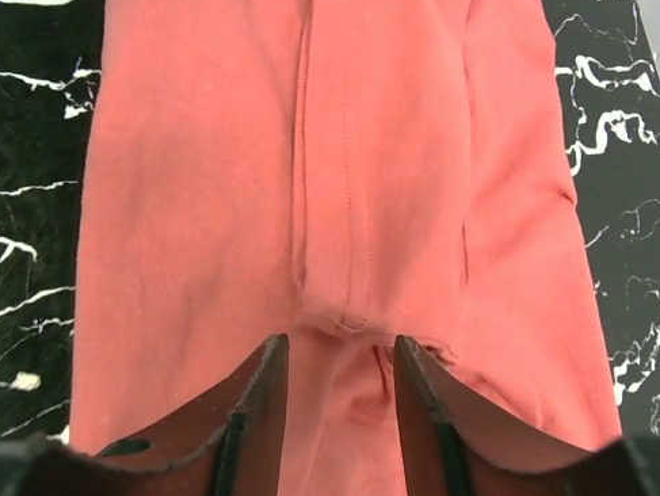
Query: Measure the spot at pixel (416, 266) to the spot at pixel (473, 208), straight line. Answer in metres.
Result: 0.070 m
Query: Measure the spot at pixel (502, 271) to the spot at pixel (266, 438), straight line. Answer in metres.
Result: 0.159 m
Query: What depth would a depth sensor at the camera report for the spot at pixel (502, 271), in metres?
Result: 0.234 m
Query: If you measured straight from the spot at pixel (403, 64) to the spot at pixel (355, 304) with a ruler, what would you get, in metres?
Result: 0.104 m
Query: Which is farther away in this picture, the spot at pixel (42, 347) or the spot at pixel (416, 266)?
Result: the spot at pixel (416, 266)
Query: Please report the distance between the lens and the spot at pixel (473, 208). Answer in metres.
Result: 0.242 m
